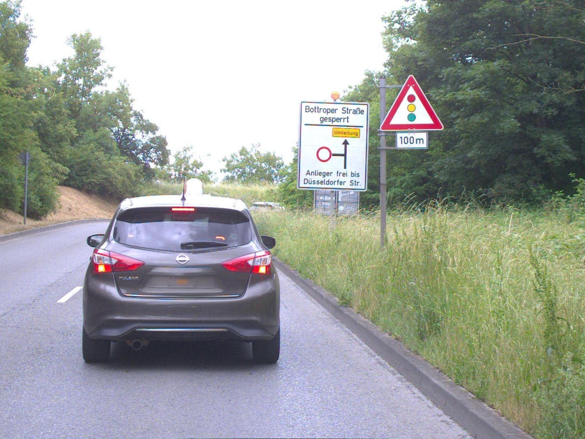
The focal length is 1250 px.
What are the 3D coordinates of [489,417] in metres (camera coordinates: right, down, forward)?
(1.26, 1.26, 8.07)

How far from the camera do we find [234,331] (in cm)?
1069

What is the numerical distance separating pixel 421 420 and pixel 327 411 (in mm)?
754

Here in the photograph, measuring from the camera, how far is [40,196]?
176ft

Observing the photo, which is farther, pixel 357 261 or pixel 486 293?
pixel 357 261

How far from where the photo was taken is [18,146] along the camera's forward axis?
40.7 metres

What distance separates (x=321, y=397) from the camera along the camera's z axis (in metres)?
9.61

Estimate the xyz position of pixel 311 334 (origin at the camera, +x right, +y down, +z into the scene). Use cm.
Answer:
(22, 129, 1407)

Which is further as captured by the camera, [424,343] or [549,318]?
[424,343]

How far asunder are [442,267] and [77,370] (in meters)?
3.55

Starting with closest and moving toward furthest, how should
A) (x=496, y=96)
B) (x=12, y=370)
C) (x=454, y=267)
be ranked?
(x=12, y=370), (x=454, y=267), (x=496, y=96)

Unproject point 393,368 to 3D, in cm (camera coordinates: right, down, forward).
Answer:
(92, 134, 1138)

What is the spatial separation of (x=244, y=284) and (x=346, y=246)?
10.7 metres

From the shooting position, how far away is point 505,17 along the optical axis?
3621cm

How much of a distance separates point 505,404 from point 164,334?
3498 mm

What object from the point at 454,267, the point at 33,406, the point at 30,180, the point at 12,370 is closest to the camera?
the point at 33,406

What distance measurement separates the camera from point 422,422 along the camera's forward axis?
8.65 m

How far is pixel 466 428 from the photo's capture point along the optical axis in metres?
8.35

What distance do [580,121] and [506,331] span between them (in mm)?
29730

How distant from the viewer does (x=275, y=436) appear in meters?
8.10

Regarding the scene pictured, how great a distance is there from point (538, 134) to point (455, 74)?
3.07 metres

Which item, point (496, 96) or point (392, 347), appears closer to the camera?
point (392, 347)

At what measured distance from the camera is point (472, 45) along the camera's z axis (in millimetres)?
36939
